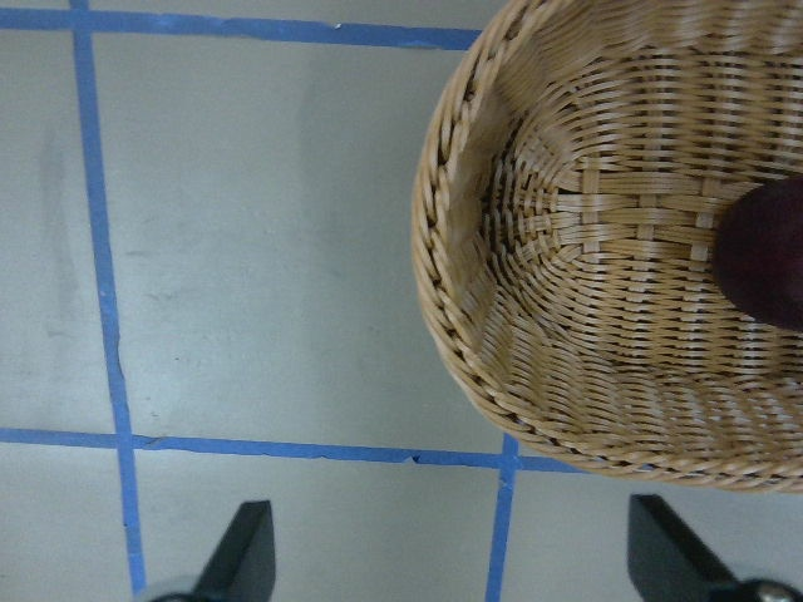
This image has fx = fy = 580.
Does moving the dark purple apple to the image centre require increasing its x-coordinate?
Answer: No.
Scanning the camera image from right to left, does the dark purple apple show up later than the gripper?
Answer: No.
